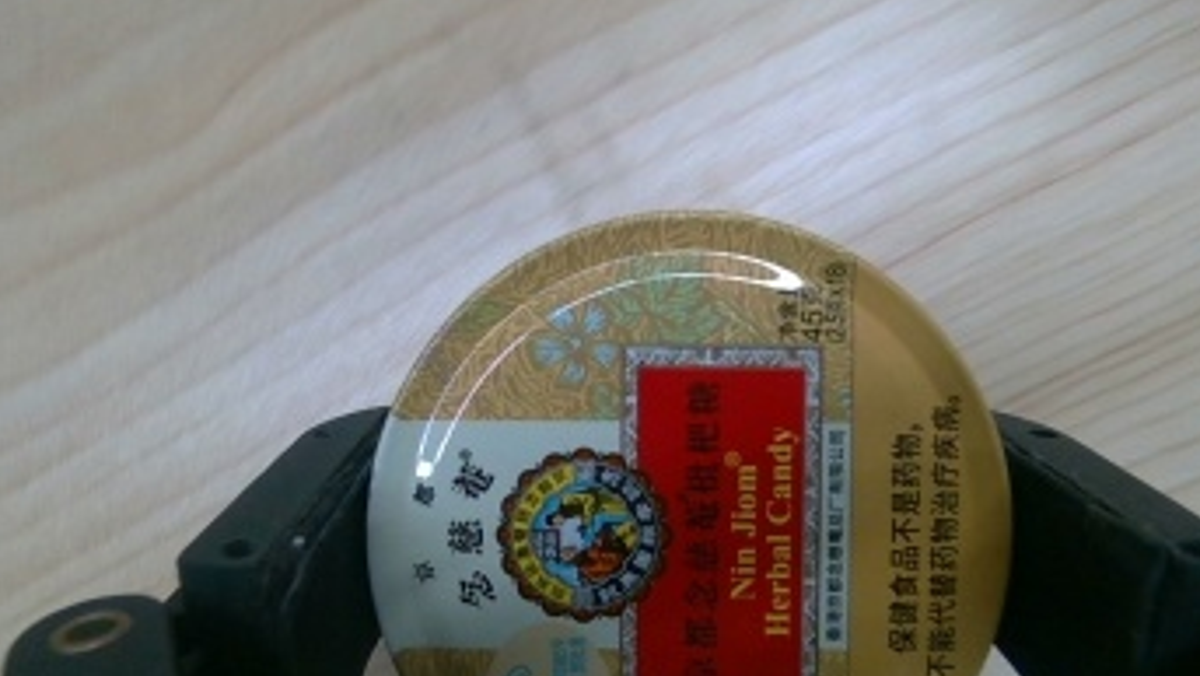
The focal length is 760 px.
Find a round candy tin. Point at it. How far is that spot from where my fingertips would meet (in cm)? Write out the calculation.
Where the fingertips would meet: at (656, 460), depth ~ 11.4 cm
Round candy tin: at (690, 488), depth ~ 7.4 cm
Forward = object depth - fingertip depth = 7.4 - 11.4 = -4.0 cm
Right of the fingertips ~ 0.0 cm
Down from the fingertips ~ 0.0 cm
Straight-line distance = sqrt(forward**2 + right**2 + down**2) = sqrt((-4.0)**2 + 0.0**2 + 0.0**2) = 4.0 cm
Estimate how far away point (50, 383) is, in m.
0.12
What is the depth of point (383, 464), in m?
0.08
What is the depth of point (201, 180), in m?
0.12
